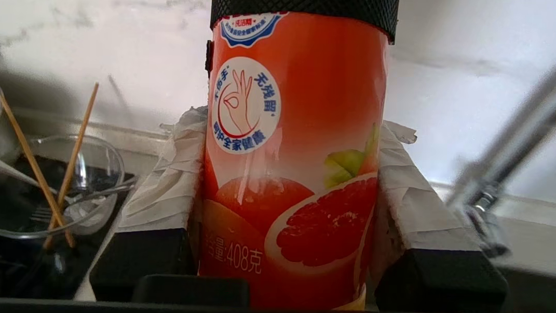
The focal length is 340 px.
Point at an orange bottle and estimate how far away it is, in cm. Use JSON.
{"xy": [299, 100], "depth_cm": 8.8}
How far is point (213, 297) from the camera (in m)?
0.064
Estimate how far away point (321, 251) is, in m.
0.093
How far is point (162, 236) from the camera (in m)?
0.083
